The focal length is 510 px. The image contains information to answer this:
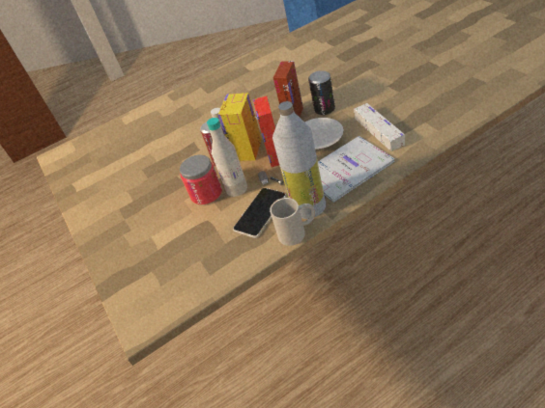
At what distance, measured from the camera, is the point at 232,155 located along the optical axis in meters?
1.278

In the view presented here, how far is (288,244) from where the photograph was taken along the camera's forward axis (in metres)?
1.204

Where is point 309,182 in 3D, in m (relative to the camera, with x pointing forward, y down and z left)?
(1.173, -0.049, -0.086)

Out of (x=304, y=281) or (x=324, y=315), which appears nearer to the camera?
(x=324, y=315)

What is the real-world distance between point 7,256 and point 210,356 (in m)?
1.296

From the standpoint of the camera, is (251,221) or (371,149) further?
(371,149)

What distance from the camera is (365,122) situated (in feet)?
4.695

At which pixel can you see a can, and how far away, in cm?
(322, 93), 147.4 cm

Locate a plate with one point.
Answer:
(325,131)

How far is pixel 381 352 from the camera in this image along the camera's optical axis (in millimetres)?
1834

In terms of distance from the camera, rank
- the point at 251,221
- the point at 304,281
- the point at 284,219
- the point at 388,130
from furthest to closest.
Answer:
the point at 304,281 → the point at 388,130 → the point at 251,221 → the point at 284,219

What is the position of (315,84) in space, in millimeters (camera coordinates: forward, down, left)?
(1456, -348, -125)

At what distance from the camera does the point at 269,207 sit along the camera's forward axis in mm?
1297

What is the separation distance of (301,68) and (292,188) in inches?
28.00

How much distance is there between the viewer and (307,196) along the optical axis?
1199 mm

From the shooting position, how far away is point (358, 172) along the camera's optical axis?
4.318 ft

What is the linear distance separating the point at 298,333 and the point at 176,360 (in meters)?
0.476

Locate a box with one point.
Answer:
(267,127)

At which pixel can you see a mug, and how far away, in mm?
(290,225), 1157 mm

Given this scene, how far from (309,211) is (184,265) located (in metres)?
0.327

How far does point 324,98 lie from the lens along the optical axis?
4.883 feet
